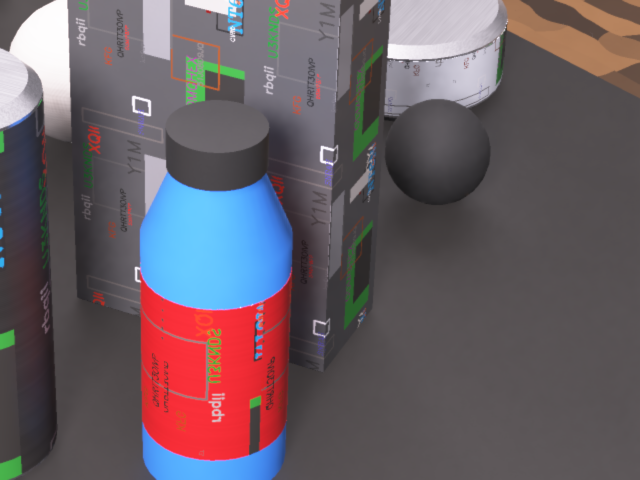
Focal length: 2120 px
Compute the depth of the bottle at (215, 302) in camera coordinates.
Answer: 0.620 metres.
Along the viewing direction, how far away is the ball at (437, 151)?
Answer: 0.781 metres.
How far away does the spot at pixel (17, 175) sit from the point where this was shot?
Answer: 0.603 metres.
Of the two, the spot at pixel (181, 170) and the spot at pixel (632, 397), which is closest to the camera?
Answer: The spot at pixel (181, 170).
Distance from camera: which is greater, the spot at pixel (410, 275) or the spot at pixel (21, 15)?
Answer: The spot at pixel (21, 15).
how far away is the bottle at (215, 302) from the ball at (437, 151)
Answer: 0.184 metres.
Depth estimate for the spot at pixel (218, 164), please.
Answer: 0.603 metres.
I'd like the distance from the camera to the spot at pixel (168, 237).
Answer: 0.617 metres.
